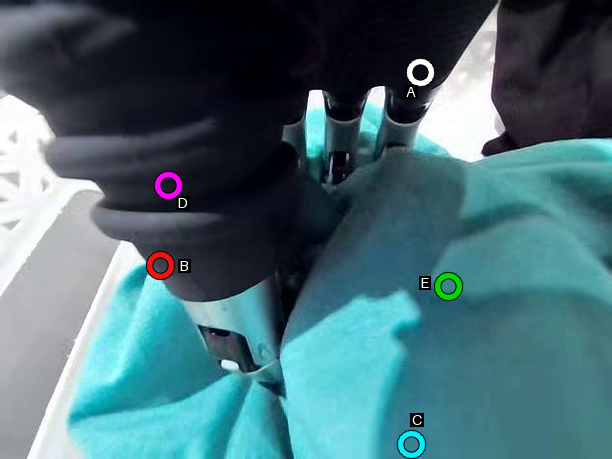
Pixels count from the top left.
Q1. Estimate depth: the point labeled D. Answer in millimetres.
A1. Roughly 53 mm from the viewpoint.

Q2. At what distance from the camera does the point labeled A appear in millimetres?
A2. It's 72 mm away.

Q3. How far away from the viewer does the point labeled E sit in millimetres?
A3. 75 mm.

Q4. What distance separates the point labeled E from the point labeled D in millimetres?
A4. My estimate is 71 mm.

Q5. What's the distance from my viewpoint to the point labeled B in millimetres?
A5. That's 66 mm.

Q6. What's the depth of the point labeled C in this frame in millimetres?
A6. The camera is 63 mm from the point labeled C.

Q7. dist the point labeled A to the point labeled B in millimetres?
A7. 79 mm

